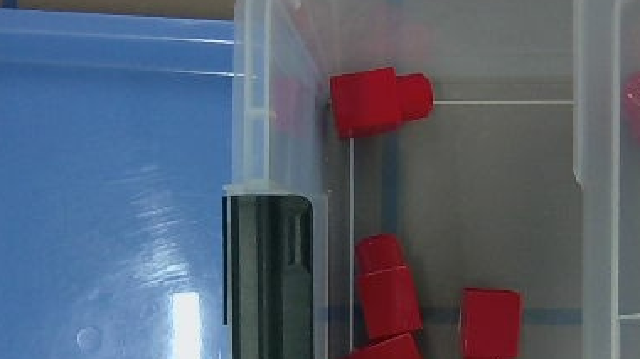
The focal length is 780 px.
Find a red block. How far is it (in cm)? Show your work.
Position in the image: (489, 310)
Edge pixels: (460, 338), (517, 338)
Size in pixels = 517 - 460 = 57 px
True size ≈ 3.2 cm
Depth = focal length × true size / size in pixels = 780 × 3.2 / 57 = 43.8 cm
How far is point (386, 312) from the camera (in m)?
0.44
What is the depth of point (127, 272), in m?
0.49
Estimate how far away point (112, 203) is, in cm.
48.6
